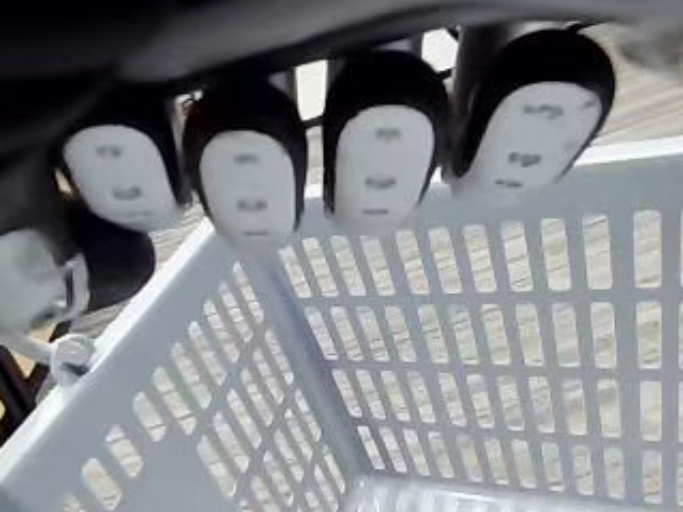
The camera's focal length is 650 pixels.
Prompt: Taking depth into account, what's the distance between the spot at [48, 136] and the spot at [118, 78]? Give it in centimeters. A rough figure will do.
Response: I get 1 centimeter.

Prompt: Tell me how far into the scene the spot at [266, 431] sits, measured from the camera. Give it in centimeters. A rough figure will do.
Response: Somewhere near 33 centimeters.

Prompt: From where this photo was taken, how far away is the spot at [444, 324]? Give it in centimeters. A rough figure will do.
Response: 33 centimeters or so.

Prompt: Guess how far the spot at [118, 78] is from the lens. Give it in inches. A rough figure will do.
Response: The depth is 3 inches.

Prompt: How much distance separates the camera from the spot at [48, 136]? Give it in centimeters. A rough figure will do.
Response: 7 centimeters, roughly.

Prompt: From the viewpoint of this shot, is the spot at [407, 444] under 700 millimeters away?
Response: Yes

